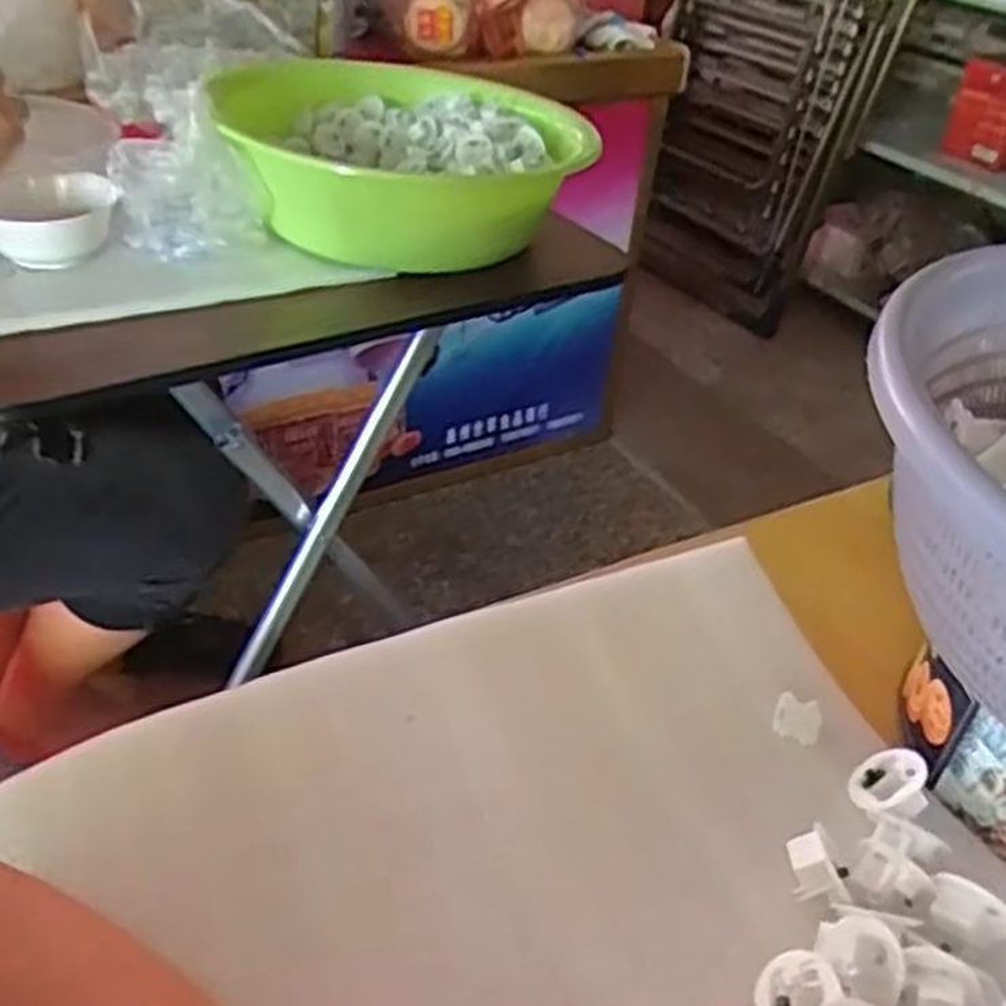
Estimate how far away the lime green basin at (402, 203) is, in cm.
88.9
